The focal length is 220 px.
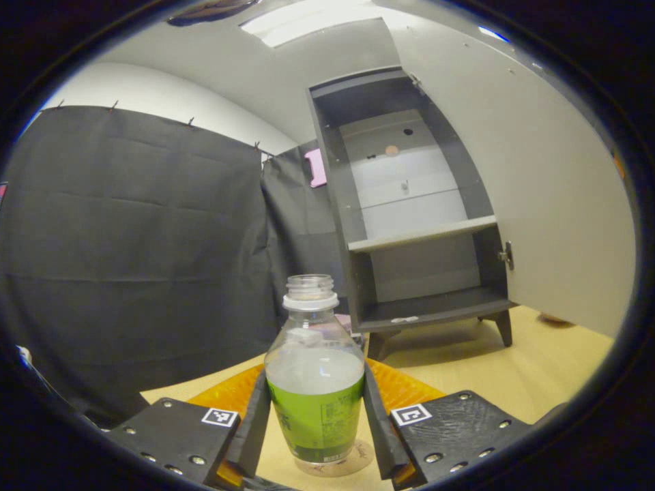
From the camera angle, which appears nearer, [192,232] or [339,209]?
[339,209]

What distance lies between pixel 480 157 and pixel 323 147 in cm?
41.0

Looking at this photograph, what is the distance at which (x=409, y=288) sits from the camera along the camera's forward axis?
700 millimetres

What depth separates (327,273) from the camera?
3.731 feet

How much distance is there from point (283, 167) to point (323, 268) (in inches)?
35.33

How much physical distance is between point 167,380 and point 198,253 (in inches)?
29.72

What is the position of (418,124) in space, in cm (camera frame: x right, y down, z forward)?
(40.7, -58.8, 74.6)

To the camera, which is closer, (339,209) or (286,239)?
(339,209)

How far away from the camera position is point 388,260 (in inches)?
29.00

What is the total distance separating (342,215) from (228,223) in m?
0.879

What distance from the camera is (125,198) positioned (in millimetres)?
662

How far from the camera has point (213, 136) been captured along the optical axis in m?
1.201

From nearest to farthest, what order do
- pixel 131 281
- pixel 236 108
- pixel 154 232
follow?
pixel 131 281 < pixel 154 232 < pixel 236 108

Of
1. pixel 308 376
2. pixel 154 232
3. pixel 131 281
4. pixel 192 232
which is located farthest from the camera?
pixel 192 232

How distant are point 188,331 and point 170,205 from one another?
2.346ft

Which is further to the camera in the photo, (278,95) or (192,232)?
(278,95)

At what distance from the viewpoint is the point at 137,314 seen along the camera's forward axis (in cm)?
61.9

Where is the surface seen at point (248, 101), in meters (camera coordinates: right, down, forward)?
(-0.909, -2.019, 1.997)

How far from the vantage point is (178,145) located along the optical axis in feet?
3.123

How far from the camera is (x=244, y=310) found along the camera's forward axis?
1.058 metres

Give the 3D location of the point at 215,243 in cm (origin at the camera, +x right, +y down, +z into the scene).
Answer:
(-59.5, -1.6, 105.9)

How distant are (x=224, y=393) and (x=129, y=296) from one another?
3.117ft

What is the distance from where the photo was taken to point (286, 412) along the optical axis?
0.313ft
